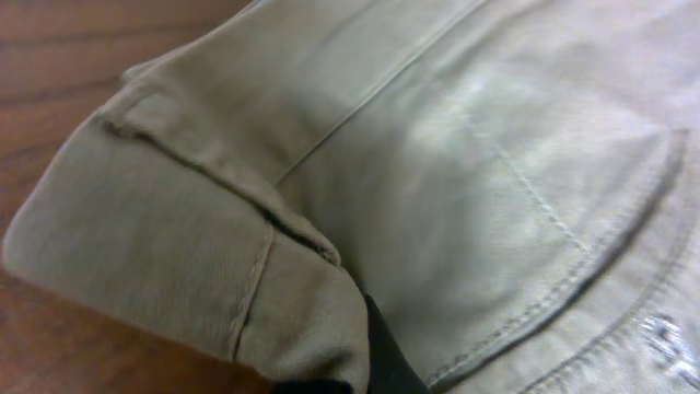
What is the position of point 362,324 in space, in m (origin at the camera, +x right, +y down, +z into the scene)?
(0.003, 0.028, 0.076)

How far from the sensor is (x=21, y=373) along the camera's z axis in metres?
0.086

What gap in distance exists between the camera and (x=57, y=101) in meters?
0.100

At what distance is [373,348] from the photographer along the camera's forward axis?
0.216 feet

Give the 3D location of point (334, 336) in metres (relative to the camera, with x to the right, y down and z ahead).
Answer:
(-0.003, 0.028, 0.071)

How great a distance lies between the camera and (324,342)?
0.069m

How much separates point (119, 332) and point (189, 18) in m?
0.100

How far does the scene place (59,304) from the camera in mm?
91

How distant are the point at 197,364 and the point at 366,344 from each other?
0.058 metres

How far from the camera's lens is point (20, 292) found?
8.9cm

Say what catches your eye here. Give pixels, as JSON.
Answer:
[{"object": "shorts", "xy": [438, 164]}]

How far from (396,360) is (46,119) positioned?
0.112 metres

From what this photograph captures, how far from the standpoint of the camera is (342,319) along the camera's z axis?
3.09 inches

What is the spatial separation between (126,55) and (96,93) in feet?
0.050

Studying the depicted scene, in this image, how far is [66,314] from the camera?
0.299 ft
